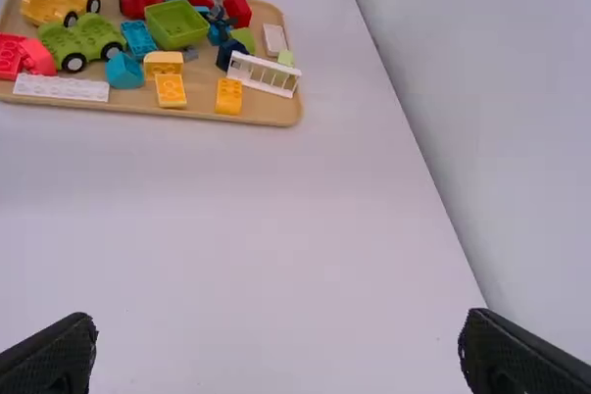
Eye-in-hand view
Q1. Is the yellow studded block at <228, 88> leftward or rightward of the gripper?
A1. Left

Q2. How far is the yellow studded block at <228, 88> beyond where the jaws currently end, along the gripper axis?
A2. 43.3 centimetres

